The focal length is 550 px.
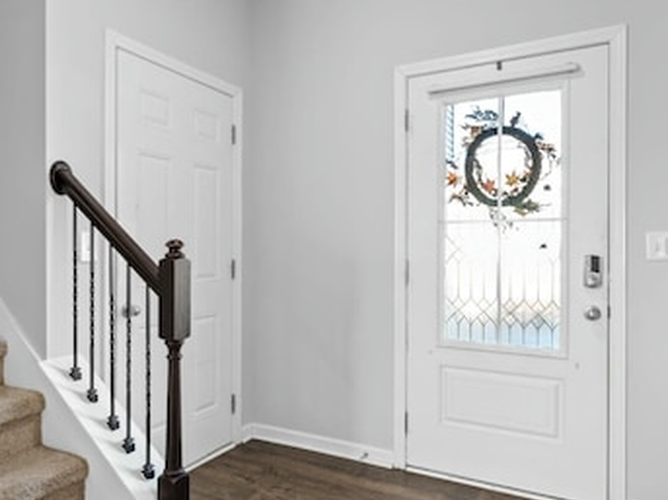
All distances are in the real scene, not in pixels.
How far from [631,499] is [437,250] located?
4.44ft

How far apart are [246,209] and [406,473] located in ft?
5.62

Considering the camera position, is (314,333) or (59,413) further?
(314,333)

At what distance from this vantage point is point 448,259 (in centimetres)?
274

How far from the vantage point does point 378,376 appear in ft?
9.56

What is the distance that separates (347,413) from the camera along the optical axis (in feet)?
9.84

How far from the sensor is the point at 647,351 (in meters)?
2.31

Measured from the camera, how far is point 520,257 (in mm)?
2567

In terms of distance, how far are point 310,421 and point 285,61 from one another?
2088 millimetres

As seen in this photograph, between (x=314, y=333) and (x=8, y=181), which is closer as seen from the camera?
(x=8, y=181)

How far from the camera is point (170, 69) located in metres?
2.71

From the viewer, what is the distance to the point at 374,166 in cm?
289

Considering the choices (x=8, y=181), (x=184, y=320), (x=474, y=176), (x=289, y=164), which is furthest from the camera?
(x=289, y=164)

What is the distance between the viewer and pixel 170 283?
1818 millimetres

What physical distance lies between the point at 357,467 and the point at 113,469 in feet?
4.57

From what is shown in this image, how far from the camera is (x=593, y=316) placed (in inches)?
94.5

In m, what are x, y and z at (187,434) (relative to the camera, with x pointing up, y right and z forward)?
(-0.96, -0.76, 2.81)

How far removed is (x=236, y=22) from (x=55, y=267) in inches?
71.5

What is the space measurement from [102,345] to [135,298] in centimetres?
26

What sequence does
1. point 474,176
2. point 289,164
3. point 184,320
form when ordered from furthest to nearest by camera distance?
point 289,164 → point 474,176 → point 184,320

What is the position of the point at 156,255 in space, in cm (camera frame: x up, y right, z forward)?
(-3, -87, 267)

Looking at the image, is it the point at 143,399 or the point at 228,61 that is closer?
the point at 143,399

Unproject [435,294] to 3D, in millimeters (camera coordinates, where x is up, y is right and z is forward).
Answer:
(-225, 508, 2759)
